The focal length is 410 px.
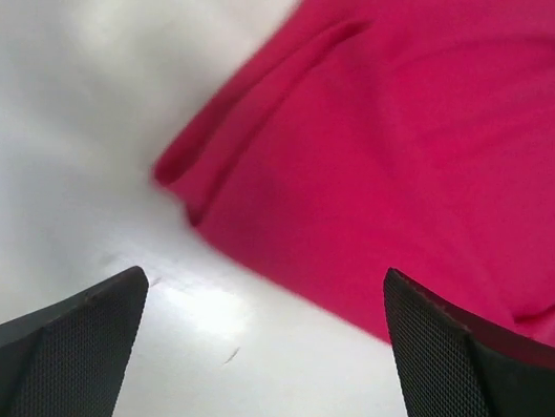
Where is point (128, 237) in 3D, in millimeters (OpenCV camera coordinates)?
(-73, 15, 202)

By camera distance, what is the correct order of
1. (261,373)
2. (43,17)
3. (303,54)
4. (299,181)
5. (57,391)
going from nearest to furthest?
(57,391) < (43,17) < (303,54) < (299,181) < (261,373)

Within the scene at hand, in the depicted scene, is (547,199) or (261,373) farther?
(547,199)

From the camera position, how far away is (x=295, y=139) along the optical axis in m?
0.220

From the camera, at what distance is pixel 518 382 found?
65 mm

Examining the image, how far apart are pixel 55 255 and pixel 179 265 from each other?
2.40 inches

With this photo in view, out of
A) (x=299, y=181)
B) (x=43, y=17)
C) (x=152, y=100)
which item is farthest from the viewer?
(x=299, y=181)

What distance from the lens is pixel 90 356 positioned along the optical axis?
0.350 ft

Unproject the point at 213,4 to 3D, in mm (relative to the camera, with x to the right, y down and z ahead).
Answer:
(-27, -85, 177)

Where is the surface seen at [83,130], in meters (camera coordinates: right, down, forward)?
(-0.081, -0.032, 0.174)

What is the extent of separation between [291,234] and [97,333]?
14.8 centimetres

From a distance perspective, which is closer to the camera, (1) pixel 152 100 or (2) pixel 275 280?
(1) pixel 152 100

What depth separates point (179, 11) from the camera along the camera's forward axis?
0.172 m

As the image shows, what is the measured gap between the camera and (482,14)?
0.241m

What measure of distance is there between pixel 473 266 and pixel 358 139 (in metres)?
0.192

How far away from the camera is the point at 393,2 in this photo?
215 mm

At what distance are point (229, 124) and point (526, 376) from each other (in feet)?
0.538

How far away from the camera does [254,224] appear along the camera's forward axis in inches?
9.05

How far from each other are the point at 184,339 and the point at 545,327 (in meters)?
0.444

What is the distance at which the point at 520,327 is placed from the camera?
0.455m

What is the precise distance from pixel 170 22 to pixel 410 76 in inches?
5.42

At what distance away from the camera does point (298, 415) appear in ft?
1.105

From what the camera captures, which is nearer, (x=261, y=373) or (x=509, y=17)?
(x=509, y=17)
